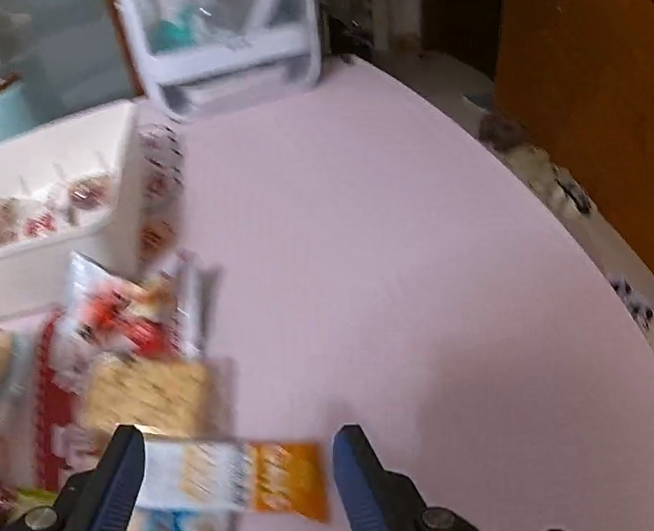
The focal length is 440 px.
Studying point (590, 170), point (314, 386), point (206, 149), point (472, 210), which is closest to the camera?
point (314, 386)

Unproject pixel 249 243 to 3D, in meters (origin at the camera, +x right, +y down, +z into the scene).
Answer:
(-0.071, -0.021, 0.393)

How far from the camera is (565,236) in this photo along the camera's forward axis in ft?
1.33

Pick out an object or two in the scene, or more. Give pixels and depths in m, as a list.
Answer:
- orange-and-white snack packet (237, 478): 0.218 m

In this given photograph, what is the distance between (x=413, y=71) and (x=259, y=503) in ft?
9.54

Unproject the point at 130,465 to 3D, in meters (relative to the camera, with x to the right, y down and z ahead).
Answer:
(-0.047, 0.049, 0.090)

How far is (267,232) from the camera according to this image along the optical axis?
1.322 feet

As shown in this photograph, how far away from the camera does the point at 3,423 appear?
254mm

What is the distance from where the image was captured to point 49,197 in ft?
1.54

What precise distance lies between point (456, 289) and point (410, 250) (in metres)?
0.06

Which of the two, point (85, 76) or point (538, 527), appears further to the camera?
point (85, 76)

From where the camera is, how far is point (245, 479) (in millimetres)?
218

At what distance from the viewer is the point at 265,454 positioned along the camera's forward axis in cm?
23.2

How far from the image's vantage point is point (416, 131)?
0.54 m

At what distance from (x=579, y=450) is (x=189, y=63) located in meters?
0.59

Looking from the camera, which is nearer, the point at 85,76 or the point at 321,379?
the point at 321,379

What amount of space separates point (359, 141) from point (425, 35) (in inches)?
117.14

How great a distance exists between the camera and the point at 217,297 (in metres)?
0.35
